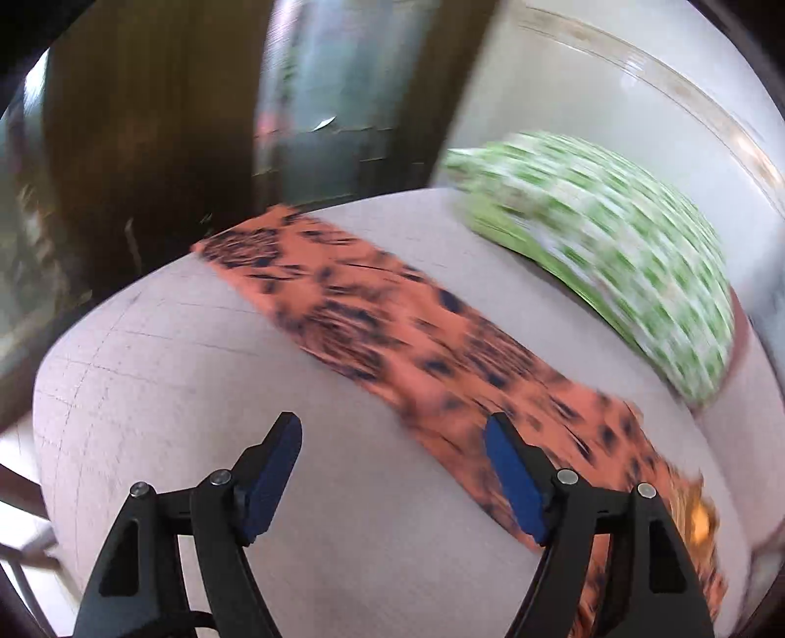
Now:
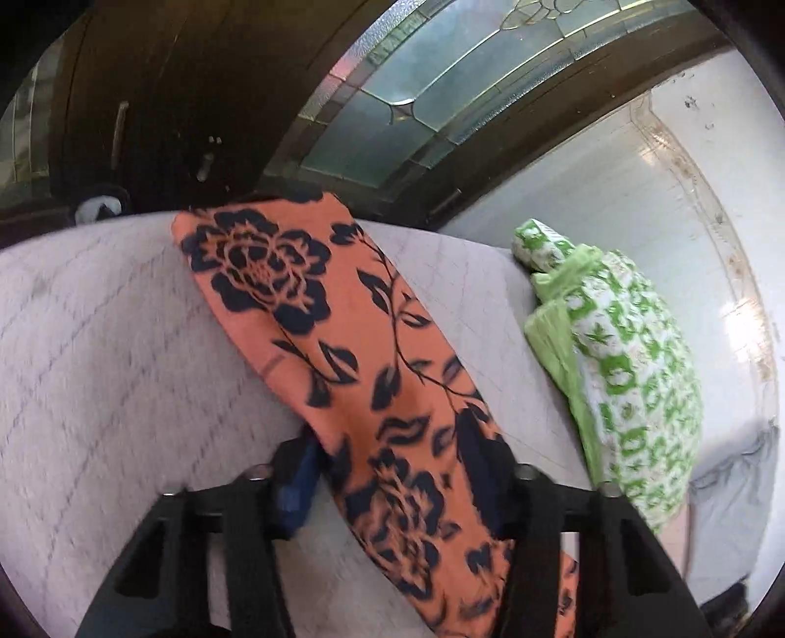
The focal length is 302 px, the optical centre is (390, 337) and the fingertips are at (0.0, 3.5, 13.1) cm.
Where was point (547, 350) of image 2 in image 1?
[494, 231]
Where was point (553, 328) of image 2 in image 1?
[484, 211]
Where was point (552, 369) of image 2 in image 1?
[509, 244]
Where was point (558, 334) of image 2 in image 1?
[490, 214]
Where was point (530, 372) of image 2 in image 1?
[491, 255]
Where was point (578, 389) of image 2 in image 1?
[540, 249]
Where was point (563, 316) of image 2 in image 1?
[483, 197]
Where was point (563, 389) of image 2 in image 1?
[528, 255]
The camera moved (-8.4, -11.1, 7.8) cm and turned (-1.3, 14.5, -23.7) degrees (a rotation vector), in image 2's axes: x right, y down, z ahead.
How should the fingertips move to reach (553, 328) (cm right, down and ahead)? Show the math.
Match in image 1: (484, 211)
Lens distortion: noticeable, but triangulation still works here
Without the rotation = (484, 211) rotated by (1.3, -14.5, 23.7) degrees = (448, 242)
Parallax in x = 448 - 553 = -105 px
Pixels from centre = 448 - 390 = 58 px
Depth = (focal length × move right - pixels from centre × move ahead) / parallax = (302 × (-8.4) - 58 × 7.8) / (-105) = (-2536.8 - 452.4) / (-105) = -2989.2 / (-105) = 28.5 cm
Right of the camera ≈ 17.2 cm
Down from the camera ≈ -1.0 cm
Offset = (right, down, depth) - fingertips = (17.2, -1.0, 28.5) - (0.0, 3.5, 13.1) = (17.2, -4.5, 15.4) cm
Between the fingers? no
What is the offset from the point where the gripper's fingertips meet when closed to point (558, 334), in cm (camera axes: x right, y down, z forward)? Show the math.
Match in image 1: (490, 214)
Lens distortion: noticeable, but triangulation still works here
Without the rotation = (490, 214) rotated by (1.3, -14.5, 23.7) degrees = (452, 247)
Parallax in x = 452 - 558 = -106 px
Pixels from centre = 452 - 390 = 62 px
Depth = (focal length × move right - pixels from centre × move ahead) / parallax = (302 × (-8.4) - 62 × 7.8) / (-106) = (-2536.8 - 483.6) / (-106) = -3020.4 / (-106) = 28.5 cm
Right of the camera ≈ 17.8 cm
Down from the camera ≈ -0.3 cm
Offset = (right, down, depth) - fingertips = (17.8, -0.3, 28.5) - (0.0, 3.5, 13.1) = (17.8, -3.8, 15.4) cm
Between the fingers? no
